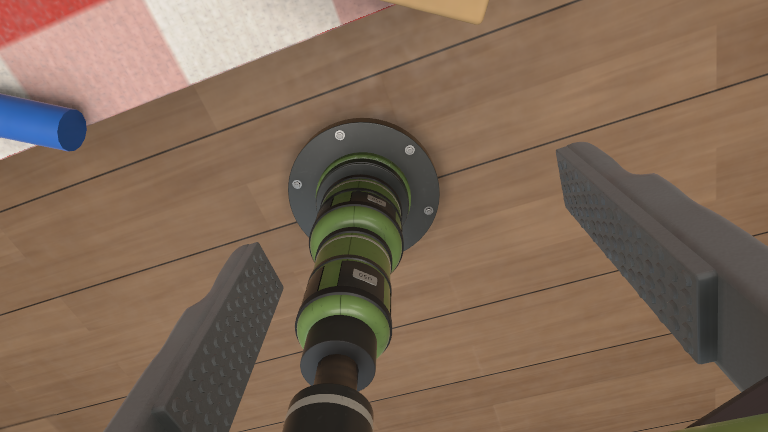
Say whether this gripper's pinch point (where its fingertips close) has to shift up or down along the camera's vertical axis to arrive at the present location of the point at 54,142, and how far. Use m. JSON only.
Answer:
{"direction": "up", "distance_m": 0.060}

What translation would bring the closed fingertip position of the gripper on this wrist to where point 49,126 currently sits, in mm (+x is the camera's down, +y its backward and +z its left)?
(-71, -170, 261)

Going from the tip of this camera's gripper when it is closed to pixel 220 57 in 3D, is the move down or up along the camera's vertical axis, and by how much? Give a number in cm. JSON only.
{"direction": "up", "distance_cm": 12.5}

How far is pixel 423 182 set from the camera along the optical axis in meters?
1.135

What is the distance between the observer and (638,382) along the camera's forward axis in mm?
1523

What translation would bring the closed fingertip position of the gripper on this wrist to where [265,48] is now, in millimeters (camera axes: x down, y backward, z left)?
(-131, -173, 98)

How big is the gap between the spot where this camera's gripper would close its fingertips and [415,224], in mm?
1051

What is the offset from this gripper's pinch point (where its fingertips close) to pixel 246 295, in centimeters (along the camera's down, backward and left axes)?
(2.2, 1.5, 5.1)

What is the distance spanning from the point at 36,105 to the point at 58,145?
1.32 inches

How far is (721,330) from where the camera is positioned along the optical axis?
0.075 meters

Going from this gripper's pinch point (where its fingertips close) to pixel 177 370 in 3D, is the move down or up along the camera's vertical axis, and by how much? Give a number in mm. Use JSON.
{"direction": "down", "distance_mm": 33}

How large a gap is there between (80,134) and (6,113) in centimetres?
4.6

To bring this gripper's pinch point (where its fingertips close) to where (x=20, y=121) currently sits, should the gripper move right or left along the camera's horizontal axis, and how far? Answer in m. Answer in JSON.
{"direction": "left", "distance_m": 0.281}

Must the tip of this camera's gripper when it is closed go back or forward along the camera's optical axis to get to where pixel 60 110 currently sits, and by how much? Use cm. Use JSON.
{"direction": "forward", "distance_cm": 17.6}

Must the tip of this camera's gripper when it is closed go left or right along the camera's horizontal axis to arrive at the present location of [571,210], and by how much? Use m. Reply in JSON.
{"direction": "right", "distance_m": 0.051}

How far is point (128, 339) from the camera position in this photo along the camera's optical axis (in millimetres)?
1476

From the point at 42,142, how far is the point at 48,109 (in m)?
0.026

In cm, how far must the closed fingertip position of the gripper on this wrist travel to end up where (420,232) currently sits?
106.4

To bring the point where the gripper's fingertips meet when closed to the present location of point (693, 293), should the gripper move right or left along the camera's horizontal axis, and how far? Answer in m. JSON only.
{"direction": "right", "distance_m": 0.046}

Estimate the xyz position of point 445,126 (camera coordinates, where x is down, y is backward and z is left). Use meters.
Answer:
(-0.237, -1.110, -0.163)
